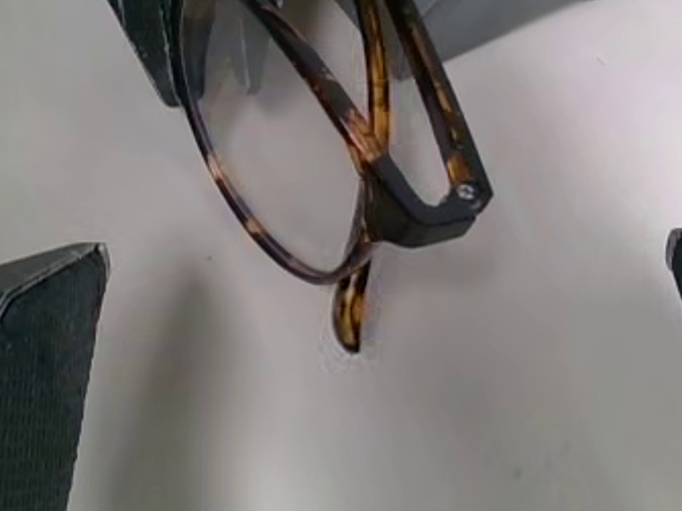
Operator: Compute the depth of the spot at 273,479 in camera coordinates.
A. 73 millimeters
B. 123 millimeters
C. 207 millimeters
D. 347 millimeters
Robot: B
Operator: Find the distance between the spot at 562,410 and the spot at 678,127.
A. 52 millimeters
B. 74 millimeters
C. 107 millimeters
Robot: B
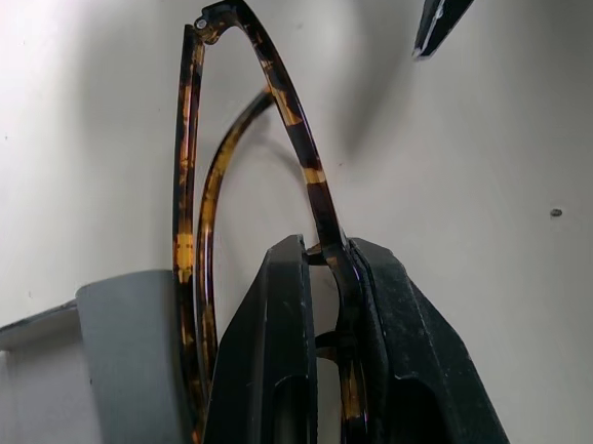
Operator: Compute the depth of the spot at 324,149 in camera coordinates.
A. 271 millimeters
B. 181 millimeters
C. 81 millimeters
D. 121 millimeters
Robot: D
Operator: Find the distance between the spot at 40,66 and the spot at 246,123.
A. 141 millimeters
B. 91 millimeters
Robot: B
